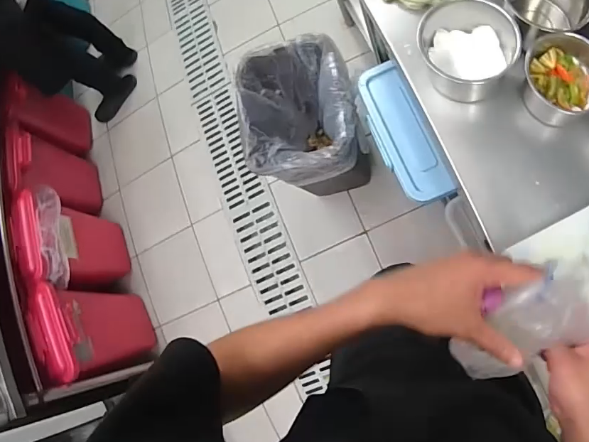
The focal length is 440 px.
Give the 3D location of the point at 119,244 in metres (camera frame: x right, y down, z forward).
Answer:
(-0.737, 0.095, 1.735)

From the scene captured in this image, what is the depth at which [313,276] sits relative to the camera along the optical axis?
1.512 meters

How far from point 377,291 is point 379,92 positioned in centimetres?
80.2

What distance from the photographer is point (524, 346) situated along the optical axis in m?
0.332

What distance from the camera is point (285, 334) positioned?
1.171 feet

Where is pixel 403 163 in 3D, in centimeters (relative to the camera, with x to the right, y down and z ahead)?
(26.0, -13.8, 102.6)

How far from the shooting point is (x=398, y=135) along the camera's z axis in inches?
40.62

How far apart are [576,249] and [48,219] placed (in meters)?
1.404

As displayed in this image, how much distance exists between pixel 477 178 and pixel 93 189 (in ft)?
5.494

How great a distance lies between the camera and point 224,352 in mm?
356

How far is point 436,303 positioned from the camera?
0.332 m

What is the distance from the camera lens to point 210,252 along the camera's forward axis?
1635 millimetres

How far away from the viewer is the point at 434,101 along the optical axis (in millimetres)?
617

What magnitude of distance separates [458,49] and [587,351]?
46.2cm

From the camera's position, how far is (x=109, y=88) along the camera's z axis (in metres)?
1.858

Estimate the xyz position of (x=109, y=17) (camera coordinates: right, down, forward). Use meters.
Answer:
(-1.048, -1.054, 2.038)

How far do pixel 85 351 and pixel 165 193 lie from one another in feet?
2.433
